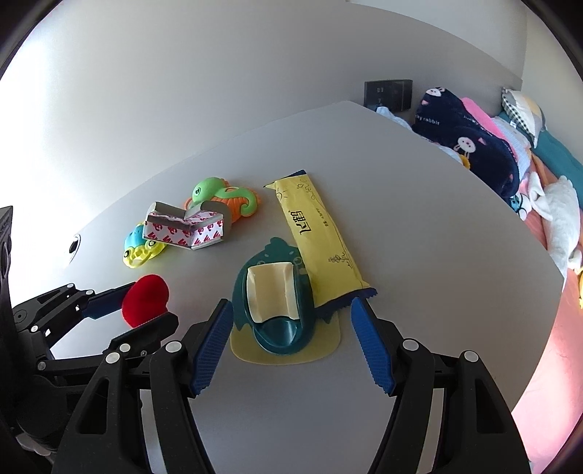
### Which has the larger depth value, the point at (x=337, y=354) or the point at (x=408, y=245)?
point at (x=408, y=245)

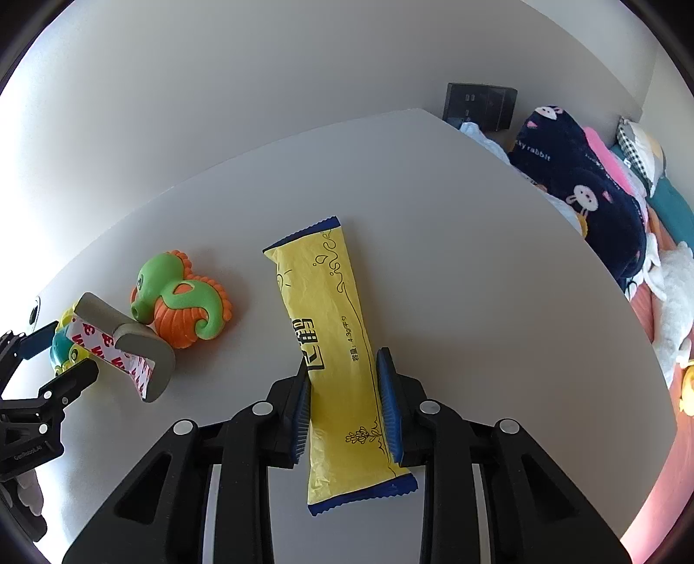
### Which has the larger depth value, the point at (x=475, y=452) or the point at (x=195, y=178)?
point at (x=195, y=178)

